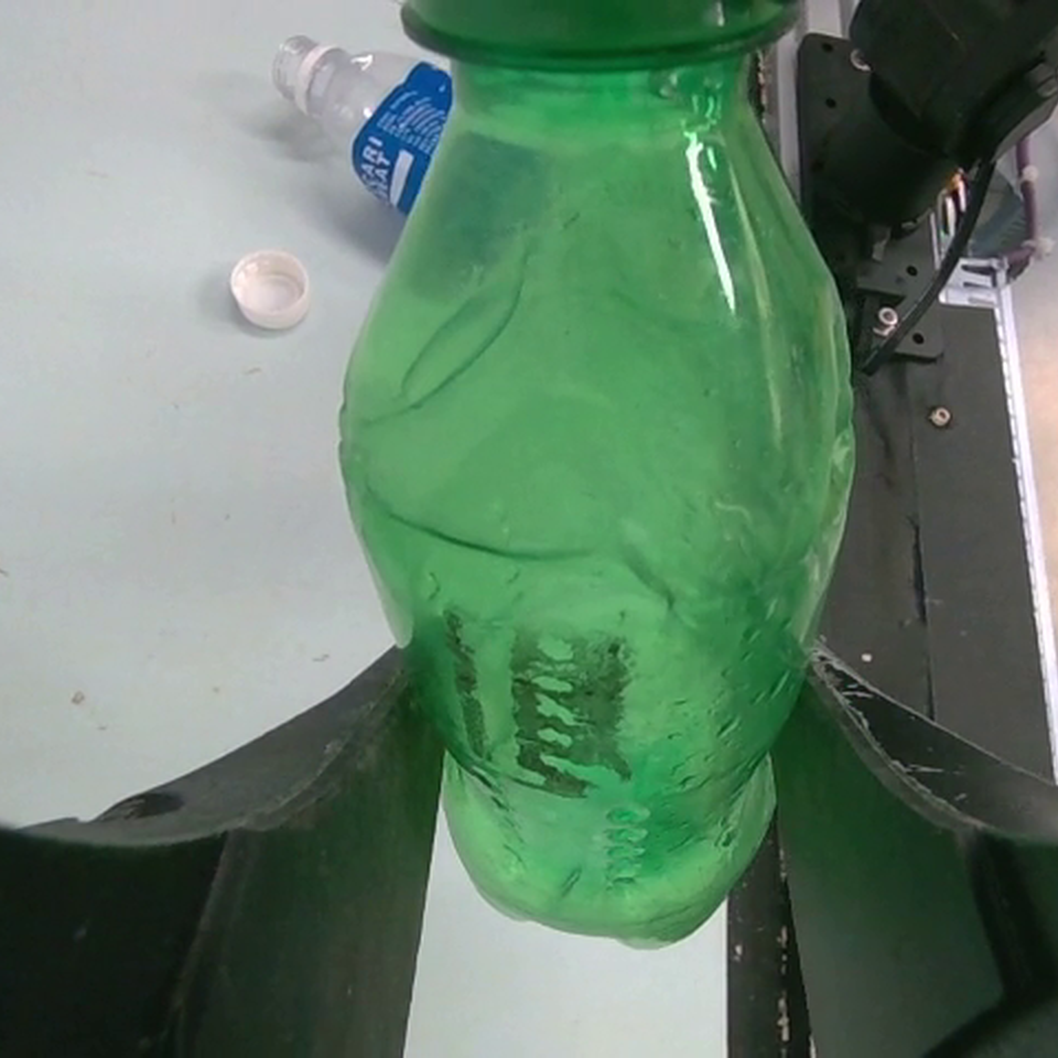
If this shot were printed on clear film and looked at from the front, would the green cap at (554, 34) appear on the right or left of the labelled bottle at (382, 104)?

Right.

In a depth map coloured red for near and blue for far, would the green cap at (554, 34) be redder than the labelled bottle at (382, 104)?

Yes.

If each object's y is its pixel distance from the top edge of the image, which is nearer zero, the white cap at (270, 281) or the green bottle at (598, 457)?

The white cap.

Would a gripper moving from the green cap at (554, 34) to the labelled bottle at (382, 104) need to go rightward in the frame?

No.

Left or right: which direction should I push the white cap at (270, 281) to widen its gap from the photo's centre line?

Left.

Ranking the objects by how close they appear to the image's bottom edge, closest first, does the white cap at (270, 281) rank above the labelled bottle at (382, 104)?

Yes.

